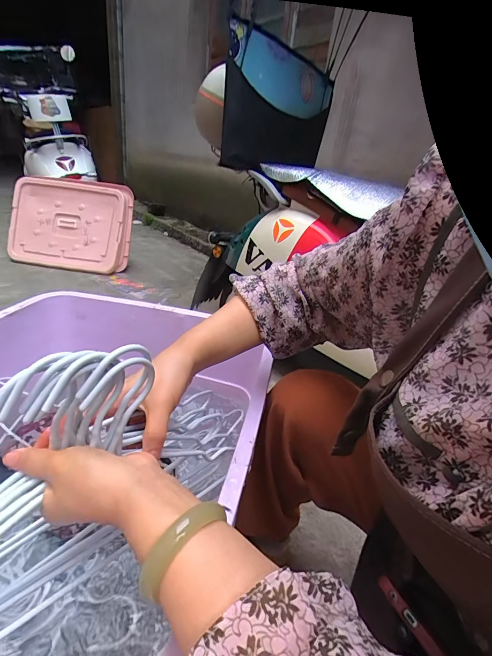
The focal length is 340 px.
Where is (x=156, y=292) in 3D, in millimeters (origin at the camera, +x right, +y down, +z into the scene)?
(-524, -206, 2024)

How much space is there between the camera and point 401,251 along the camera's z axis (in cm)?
29.2

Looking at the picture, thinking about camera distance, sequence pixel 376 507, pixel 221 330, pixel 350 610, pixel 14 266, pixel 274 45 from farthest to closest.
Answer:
pixel 14 266
pixel 274 45
pixel 376 507
pixel 221 330
pixel 350 610

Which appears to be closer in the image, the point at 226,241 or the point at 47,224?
the point at 226,241

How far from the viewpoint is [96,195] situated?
2.28m

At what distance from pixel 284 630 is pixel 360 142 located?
202.3cm

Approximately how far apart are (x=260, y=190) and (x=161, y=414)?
47.47 inches

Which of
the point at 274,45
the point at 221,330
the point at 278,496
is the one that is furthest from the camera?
the point at 274,45

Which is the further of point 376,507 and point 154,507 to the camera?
point 376,507

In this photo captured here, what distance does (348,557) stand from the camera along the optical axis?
73.7 cm

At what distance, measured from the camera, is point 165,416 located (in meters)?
0.33

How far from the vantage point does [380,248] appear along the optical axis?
1.026 ft

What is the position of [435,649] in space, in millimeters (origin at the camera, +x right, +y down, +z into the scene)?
(144, 243, 261)

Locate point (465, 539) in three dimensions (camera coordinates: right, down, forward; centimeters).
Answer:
(11.3, 10.9, 17.7)

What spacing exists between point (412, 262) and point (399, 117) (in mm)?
1762

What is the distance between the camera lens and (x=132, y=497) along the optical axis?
0.23m

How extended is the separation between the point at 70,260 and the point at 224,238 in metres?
1.33

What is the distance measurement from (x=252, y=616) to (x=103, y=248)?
236.4 centimetres

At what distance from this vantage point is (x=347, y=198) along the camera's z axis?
3.346ft

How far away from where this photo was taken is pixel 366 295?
1.161 feet

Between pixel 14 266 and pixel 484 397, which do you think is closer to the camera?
pixel 484 397

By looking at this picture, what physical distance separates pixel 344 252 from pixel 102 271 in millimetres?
2110

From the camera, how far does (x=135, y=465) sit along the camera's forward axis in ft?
0.83
